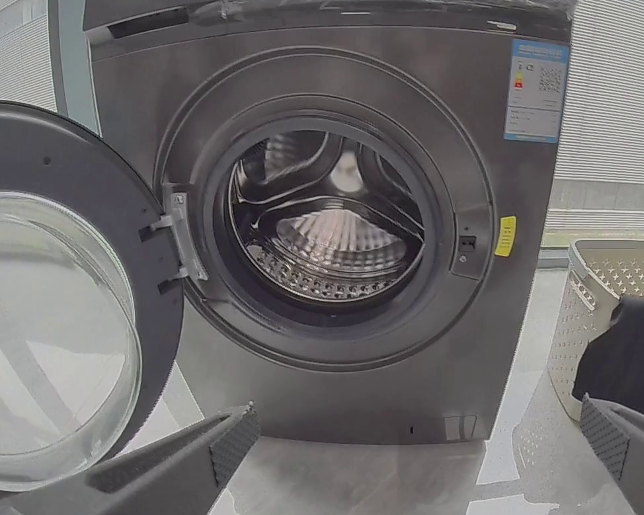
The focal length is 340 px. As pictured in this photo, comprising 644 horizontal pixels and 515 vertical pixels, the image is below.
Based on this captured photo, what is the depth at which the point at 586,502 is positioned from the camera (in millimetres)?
433

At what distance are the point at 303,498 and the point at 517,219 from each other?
0.610 meters

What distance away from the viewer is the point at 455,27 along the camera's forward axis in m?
0.282

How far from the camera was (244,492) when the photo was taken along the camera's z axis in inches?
23.71

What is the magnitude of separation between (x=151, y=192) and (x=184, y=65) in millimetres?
159

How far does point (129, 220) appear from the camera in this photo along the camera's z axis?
1.315 ft

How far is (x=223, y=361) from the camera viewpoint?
594 millimetres

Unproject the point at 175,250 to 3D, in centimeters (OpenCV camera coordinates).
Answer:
(-20.2, -0.7, 47.2)

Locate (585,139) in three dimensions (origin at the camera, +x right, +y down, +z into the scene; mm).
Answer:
(918, -423, 939)

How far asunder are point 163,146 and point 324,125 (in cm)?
21.5

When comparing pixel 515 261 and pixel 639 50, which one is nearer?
pixel 515 261

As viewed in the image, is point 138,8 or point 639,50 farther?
point 639,50

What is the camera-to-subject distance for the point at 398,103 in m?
0.342

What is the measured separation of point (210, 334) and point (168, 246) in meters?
0.180

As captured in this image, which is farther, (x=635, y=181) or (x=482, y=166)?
(x=635, y=181)

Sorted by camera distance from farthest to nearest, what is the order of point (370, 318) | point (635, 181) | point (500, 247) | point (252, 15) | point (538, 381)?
point (635, 181) → point (538, 381) → point (370, 318) → point (500, 247) → point (252, 15)

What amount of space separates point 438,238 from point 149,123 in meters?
0.395

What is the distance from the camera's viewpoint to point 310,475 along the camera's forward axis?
62.2 cm

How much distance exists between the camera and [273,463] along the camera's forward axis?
653 millimetres

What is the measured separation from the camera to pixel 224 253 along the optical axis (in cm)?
50.3

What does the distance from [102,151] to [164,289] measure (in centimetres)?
18.9

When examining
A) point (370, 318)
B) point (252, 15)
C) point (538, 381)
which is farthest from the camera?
point (538, 381)

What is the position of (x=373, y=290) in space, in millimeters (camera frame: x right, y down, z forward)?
(81, 53, 545)
